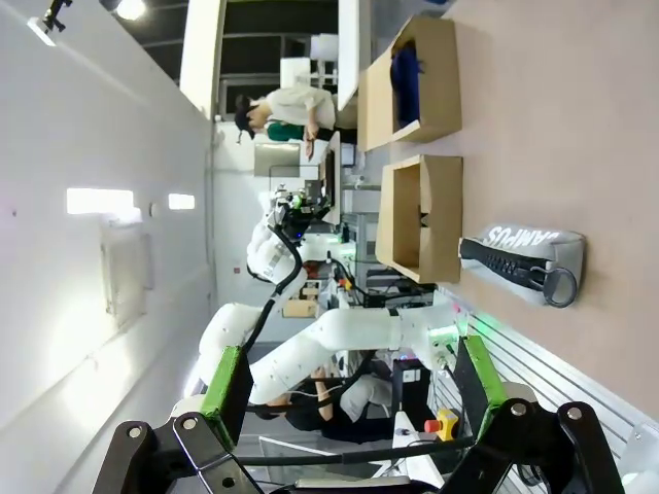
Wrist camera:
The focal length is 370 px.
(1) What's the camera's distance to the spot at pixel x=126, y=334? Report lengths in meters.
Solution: 3.01 m
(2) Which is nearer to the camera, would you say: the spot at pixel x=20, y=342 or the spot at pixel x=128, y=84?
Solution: the spot at pixel x=20, y=342
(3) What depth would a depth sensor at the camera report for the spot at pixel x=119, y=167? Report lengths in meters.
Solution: 3.02 m
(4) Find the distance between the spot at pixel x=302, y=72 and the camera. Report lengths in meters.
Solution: 4.98 m
